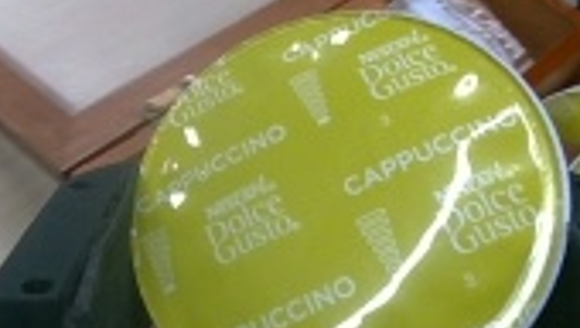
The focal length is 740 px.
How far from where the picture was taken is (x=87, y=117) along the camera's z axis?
0.739 feet

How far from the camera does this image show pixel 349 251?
0.277 feet

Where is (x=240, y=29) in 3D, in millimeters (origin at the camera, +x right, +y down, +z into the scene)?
(-18, -48, 263)

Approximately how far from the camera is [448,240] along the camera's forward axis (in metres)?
0.083

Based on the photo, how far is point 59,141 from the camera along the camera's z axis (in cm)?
21.8

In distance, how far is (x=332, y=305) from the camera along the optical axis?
8.3 centimetres

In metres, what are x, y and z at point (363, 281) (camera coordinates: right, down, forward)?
(0.008, 0.013, 0.083)

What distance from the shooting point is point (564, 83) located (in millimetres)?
289

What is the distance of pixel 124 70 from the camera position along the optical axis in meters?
0.295

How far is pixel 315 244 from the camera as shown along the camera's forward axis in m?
0.085

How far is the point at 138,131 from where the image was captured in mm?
223

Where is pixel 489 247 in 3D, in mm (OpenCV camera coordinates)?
(22, 9, 82)
